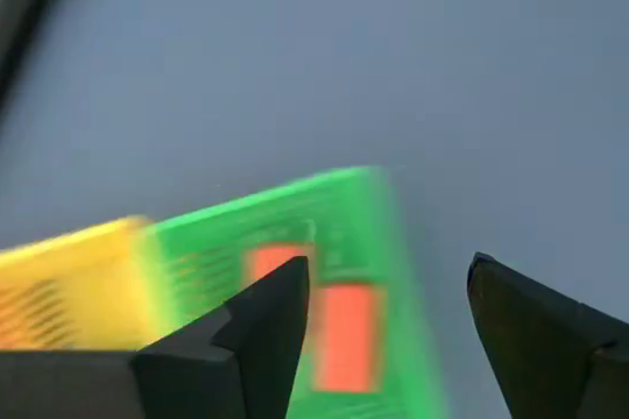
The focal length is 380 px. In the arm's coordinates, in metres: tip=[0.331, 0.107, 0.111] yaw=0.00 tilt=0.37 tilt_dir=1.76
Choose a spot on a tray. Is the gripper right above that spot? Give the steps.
Tray: at (374, 221)
Spot straight below the gripper: (385, 248)
Gap right in the image ≈ -0.007 m
Gap up in the image ≈ 0.015 m
Image right, in the arm's axes = (cos(yaw), sin(yaw)) = (cos(0.00), sin(0.00)) = (1.000, 0.000)
Image up, in the arm's axes = (-sin(yaw), cos(yaw)) = (0.000, 1.000)
Move = gap right × image right + gap up × image up = -0.007 × (1.000, 0.000) + 0.015 × (0.000, 1.000) = (-0.007, 0.015) m
Target = tip + move = (0.331, 0.107) + (-0.007, 0.015) = (0.324, 0.122) m
Length of the move = √((-0.007)² + 0.015²) = 0.017 m
Lined up (within 0.02 m)? 0.017 < 0.02, so yes
